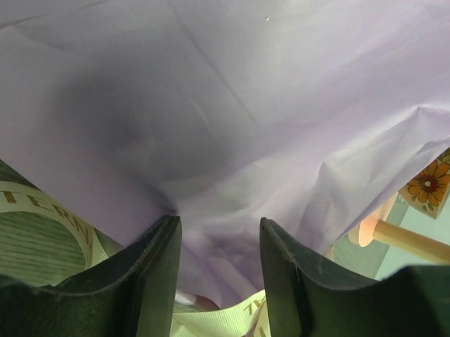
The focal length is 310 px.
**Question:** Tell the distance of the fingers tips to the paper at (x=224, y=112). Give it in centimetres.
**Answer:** 5 cm

